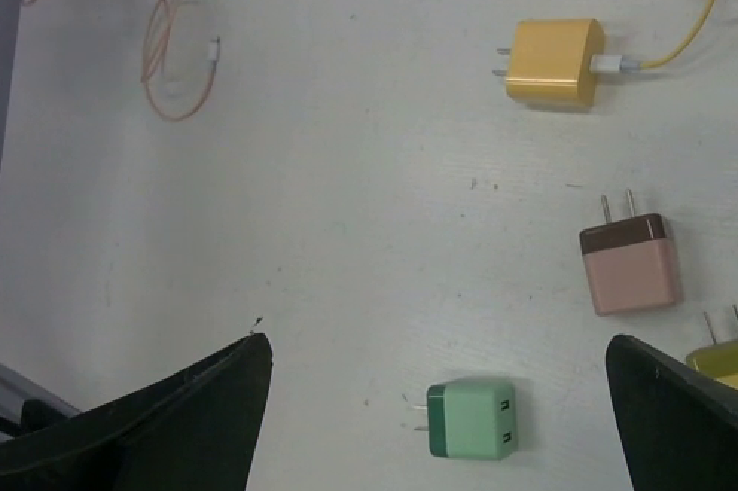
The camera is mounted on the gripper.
Input: Is the plug at (631, 262) farther from the left or right edge of the photo?
Output: left
Input: When swapping the plug at (631, 262) and the small green charger cube at (472, 411), which object travels toward the right of the frame: the small green charger cube at (472, 411) or the plug at (631, 262)?
Output: the small green charger cube
